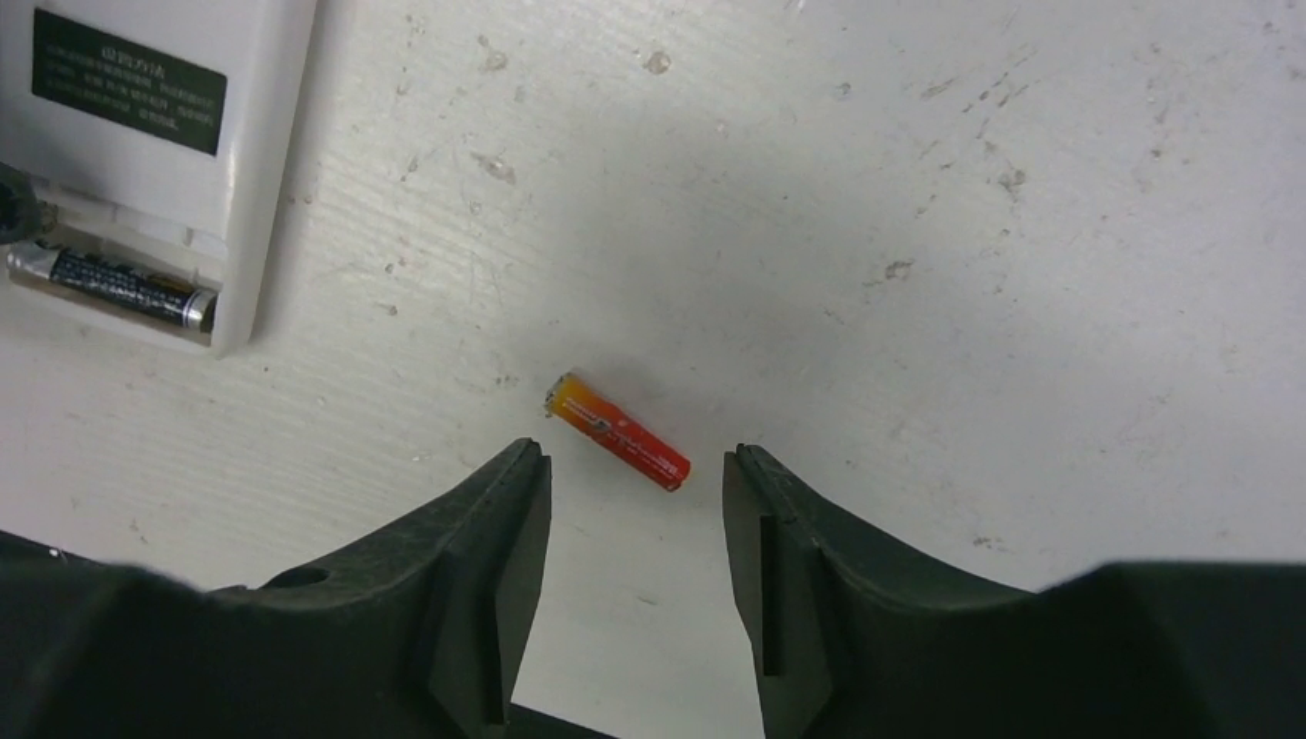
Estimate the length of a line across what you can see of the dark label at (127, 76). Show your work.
Physical size ≈ 1.6 cm
Endpoints: (112, 120), (138, 46)
Size in the image = sqrt((138 - 112)^2 + (120 - 46)^2) = 78 px
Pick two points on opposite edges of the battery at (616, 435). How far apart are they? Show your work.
Physical size ≈ 4.3 cm
Endpoints: (554, 387), (681, 484)
Size in the image = sqrt((681 - 554)^2 + (484 - 387)^2) = 160 px
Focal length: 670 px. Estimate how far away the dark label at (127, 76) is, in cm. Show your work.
Depth = focal length * physical size / size in the image = 670 * 1.6 / 78 = 13.7 cm
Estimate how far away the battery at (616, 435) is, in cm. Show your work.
Depth = focal length * physical size / size in the image = 670 * 4.3 / 160 = 18.0 cm
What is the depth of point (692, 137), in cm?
15.8
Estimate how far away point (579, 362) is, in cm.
17.7
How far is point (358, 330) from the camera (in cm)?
17.3
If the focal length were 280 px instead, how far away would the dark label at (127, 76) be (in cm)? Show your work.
Depth = focal length * physical size / size in the image = 280 * 1.6 / 78 = 5.7 cm
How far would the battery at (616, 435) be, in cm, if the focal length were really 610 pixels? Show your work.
Depth = focal length * physical size / size in the image = 610 * 4.3 / 160 = 16.4 cm
